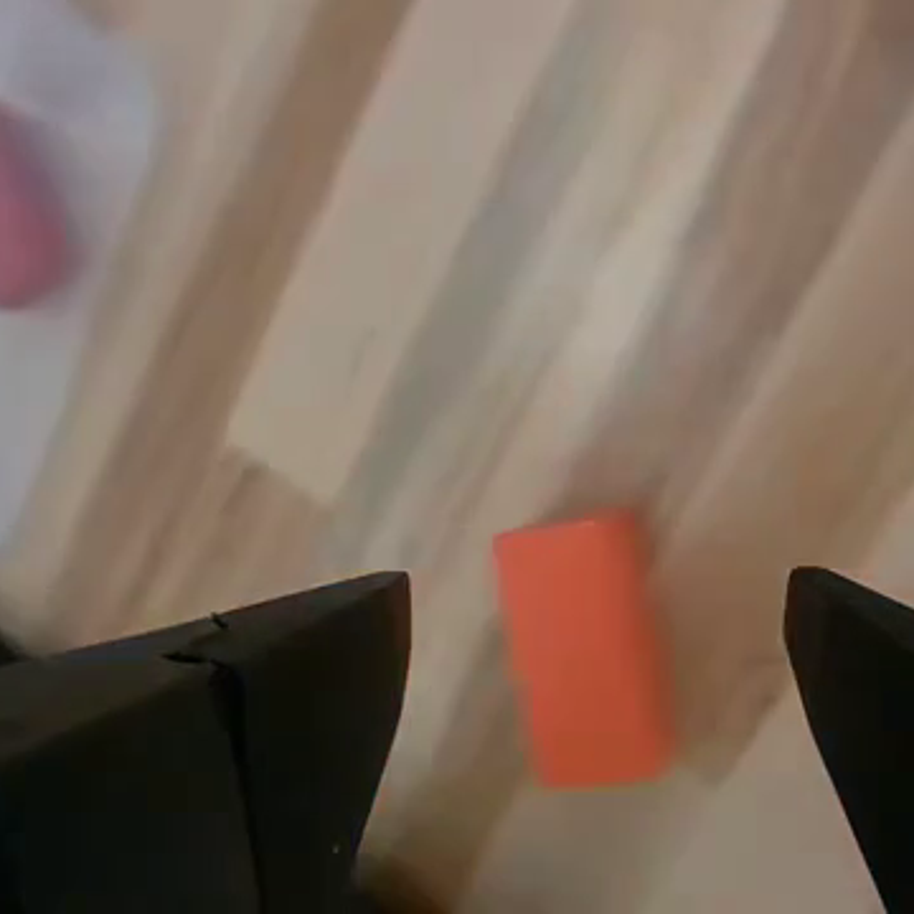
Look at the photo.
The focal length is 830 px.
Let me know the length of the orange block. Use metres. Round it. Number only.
0.07
